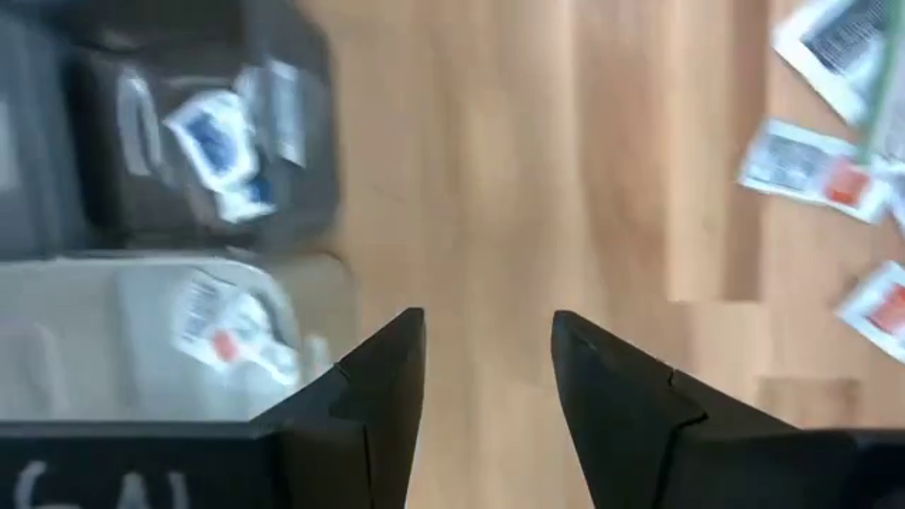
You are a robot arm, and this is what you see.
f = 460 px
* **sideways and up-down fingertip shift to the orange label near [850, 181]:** Right: 0.18 meters / up: 0.02 meters.
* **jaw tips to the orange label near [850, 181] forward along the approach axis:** 0.12 meters.
